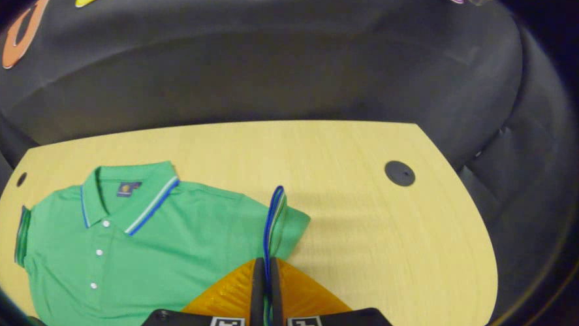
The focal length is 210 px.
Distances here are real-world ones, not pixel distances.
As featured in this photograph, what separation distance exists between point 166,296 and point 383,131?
434 mm

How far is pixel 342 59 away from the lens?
0.29 metres

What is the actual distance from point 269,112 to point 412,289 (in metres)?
0.37

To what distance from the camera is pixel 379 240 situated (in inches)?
8.20

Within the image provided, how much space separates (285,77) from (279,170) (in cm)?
17.0

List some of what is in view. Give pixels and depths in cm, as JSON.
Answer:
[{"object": "wooden table", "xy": [380, 236], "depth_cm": 21.2}, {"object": "green shirt", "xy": [139, 243], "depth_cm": 17.3}]

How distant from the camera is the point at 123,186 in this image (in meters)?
0.23

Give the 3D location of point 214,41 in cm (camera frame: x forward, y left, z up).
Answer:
(24.3, 10.2, 20.3)

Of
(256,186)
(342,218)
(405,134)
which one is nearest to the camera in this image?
(342,218)

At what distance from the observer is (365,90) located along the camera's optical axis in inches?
13.49

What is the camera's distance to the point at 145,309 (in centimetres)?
11.4

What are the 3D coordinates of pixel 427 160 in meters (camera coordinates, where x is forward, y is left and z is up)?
(0.322, -0.253, 0.008)

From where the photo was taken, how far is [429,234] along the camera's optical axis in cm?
21.1

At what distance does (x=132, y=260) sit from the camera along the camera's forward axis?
0.508 feet

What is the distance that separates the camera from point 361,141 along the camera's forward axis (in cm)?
34.3

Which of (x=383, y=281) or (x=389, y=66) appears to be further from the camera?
(x=389, y=66)

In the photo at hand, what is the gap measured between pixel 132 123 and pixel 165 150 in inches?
5.10

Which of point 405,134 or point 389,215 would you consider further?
point 405,134
